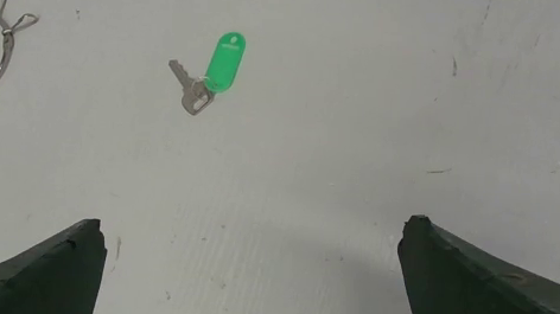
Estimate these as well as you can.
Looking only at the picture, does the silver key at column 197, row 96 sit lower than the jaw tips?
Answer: no
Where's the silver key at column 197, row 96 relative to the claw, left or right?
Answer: left
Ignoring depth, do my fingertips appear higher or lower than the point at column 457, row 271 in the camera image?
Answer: higher
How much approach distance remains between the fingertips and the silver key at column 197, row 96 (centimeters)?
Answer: 20.6
